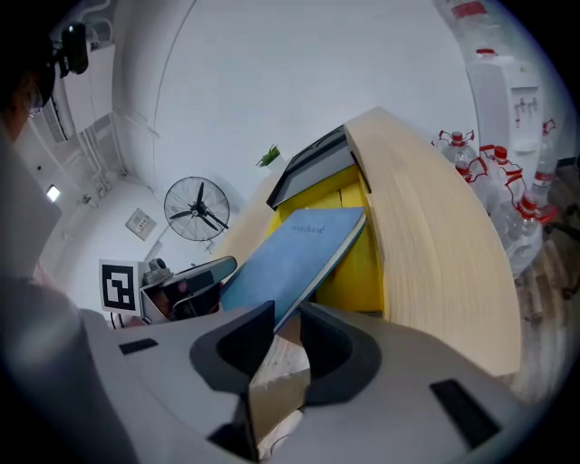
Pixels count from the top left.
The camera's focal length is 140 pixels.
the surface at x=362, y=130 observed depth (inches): 15.5
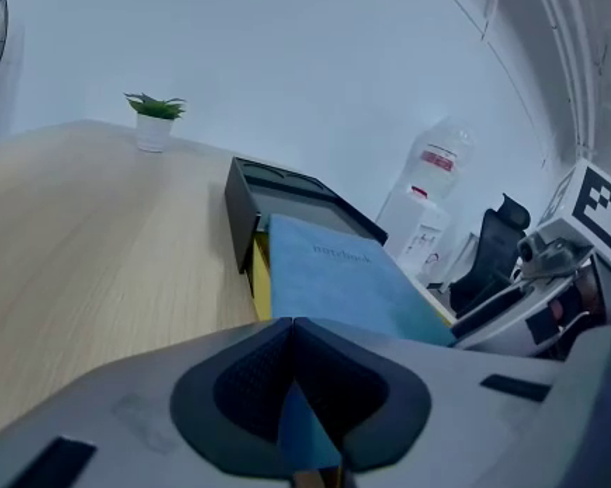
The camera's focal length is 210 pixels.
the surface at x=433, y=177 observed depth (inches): 40.5
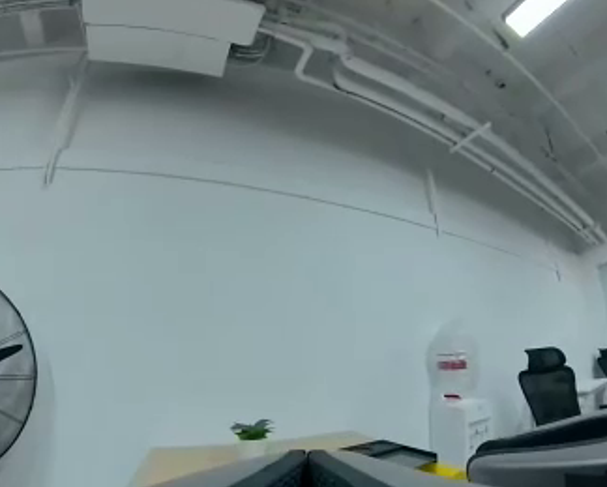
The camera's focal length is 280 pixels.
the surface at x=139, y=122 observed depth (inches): 61.5
